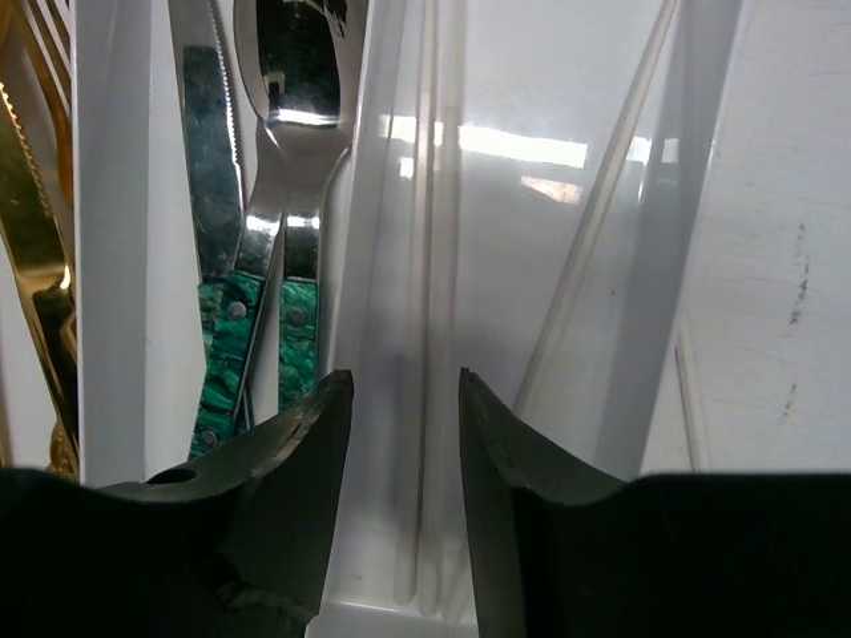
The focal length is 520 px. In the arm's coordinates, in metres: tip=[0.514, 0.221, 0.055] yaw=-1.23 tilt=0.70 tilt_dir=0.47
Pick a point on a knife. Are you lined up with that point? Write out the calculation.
Knife: at (214, 172)
Going straight down, the gripper lands at: (417, 357)
Gap right in the image ≈ -0.064 m
Gap up in the image ≈ 0.061 m
Image right, in the arm's axes = (cos(yaw), sin(yaw)) = (cos(-1.23), sin(-1.23)) = (0.334, -0.942)
Image up, in the arm's axes = (-sin(yaw), cos(yaw)) = (0.942, 0.334)
Move = gap right * image right + gap up * image up = -0.064 * (0.334, -0.942) + 0.061 * (0.942, 0.334) = (0.036, 0.081) m
Target = tip + move = (0.514, 0.221) + (0.036, 0.081) = (0.550, 0.302) m
Distance to move = sqrt(0.036^2 + 0.081^2) = 0.089 m
Lined up (within 0.02 m)? 0.089 >= 0.02, so no
